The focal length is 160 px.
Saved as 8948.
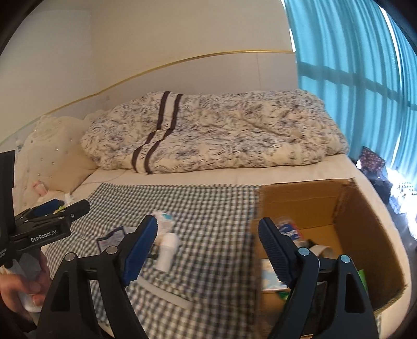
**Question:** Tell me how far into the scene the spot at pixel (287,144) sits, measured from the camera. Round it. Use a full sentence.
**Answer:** The depth of the spot at pixel (287,144) is 58 cm.

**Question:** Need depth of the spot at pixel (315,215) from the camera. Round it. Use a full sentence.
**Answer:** The spot at pixel (315,215) is at a depth of 31 cm.

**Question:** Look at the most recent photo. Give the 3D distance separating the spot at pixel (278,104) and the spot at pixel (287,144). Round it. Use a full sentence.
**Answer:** The 3D distance between the spot at pixel (278,104) and the spot at pixel (287,144) comes to 29 cm.

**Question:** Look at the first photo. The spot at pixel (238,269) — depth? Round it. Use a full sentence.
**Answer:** The camera depth at the spot at pixel (238,269) is 31 cm.

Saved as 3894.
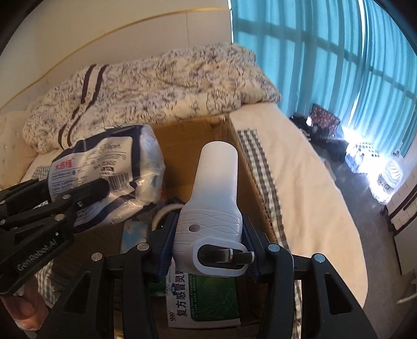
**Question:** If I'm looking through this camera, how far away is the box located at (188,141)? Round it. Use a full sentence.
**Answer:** The box located at (188,141) sits 27 cm from the camera.

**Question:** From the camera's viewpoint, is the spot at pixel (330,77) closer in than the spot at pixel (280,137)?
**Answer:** No.

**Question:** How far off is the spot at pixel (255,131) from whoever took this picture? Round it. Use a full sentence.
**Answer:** The spot at pixel (255,131) lies at roughly 46 cm from the camera.

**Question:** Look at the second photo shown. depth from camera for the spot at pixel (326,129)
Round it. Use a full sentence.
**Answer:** Measured from the camera, the spot at pixel (326,129) is 132 cm away.

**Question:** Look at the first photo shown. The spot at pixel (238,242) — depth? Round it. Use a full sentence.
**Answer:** The spot at pixel (238,242) is at a depth of 36 cm.

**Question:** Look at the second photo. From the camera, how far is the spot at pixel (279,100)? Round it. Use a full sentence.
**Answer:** From the lens, the spot at pixel (279,100) is about 63 cm away.

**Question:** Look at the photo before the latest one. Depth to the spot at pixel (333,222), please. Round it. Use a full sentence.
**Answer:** The spot at pixel (333,222) lies at roughly 31 cm from the camera.

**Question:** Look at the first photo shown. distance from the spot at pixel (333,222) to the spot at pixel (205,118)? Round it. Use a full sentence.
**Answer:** Between the spot at pixel (333,222) and the spot at pixel (205,118), the distance is 84 cm.

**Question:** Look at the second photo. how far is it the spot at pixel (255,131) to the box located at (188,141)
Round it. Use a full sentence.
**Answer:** The actual distance between the spot at pixel (255,131) and the box located at (188,141) is close to 27 cm.

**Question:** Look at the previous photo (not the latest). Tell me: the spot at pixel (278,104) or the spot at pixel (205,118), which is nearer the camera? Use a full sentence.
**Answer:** Of the spot at pixel (278,104) and the spot at pixel (205,118), the shallower in depth is the spot at pixel (278,104).

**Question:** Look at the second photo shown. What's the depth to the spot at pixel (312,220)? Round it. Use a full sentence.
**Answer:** The spot at pixel (312,220) sits 26 cm from the camera.

